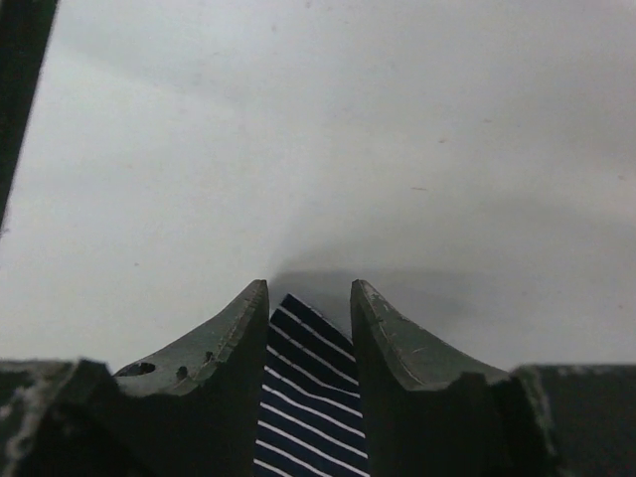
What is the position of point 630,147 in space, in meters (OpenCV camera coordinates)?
(0.121, -0.035, 0.166)

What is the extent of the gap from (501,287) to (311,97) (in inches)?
3.93

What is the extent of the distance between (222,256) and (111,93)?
0.227ft

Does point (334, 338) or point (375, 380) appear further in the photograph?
point (334, 338)

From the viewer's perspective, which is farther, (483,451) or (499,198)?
(499,198)

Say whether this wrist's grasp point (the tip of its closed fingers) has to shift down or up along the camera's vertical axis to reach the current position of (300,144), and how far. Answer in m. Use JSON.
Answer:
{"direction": "up", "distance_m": 0.052}

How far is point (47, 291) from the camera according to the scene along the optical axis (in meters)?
0.146

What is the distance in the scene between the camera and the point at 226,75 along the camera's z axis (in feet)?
0.498

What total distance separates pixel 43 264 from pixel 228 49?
0.100m

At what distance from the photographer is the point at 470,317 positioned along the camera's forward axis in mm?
161

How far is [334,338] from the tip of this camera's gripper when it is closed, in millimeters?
22

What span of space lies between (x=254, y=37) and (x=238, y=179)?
0.169ft

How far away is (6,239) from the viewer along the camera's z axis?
0.145 metres

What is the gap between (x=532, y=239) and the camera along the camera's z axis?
0.163 meters

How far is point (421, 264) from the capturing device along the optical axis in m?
0.159

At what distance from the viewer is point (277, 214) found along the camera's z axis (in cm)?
15.4

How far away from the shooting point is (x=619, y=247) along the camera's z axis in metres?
0.166

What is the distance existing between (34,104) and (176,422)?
143 mm

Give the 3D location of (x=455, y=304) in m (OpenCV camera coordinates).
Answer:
(0.051, 0.025, 0.160)

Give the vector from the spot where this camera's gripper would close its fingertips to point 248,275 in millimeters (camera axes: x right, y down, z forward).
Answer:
(-22, -4, 4)

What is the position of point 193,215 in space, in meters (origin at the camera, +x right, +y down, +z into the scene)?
(-0.044, -0.008, 0.151)

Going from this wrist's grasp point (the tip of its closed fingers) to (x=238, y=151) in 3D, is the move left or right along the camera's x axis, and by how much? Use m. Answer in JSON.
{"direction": "left", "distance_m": 0.025}

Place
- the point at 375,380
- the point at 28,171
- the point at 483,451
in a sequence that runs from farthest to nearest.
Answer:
the point at 28,171 > the point at 375,380 > the point at 483,451

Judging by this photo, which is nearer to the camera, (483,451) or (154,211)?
(483,451)

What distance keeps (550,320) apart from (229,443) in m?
0.136

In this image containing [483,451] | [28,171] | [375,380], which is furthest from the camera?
[28,171]

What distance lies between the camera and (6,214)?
5.72 inches
